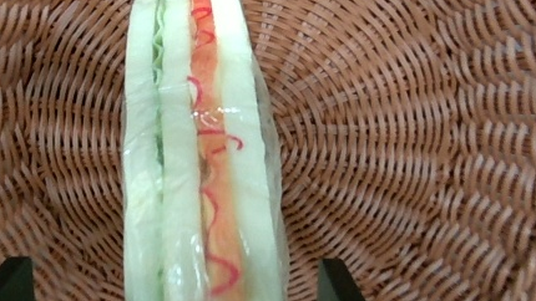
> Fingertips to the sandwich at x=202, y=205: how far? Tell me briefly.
The sandwich at x=202, y=205 lies roughly 2.8 cm from the fingertips.
